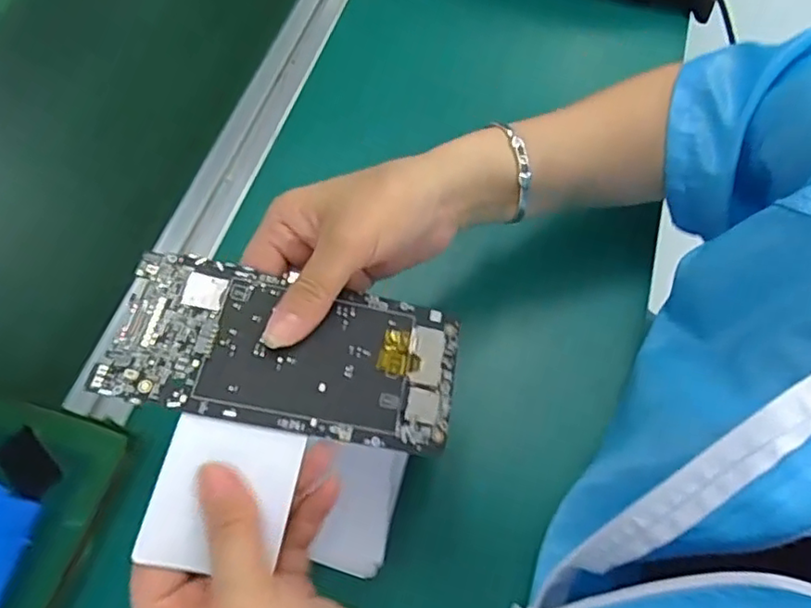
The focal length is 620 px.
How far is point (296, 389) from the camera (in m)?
0.287
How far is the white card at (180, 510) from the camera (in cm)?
25.9
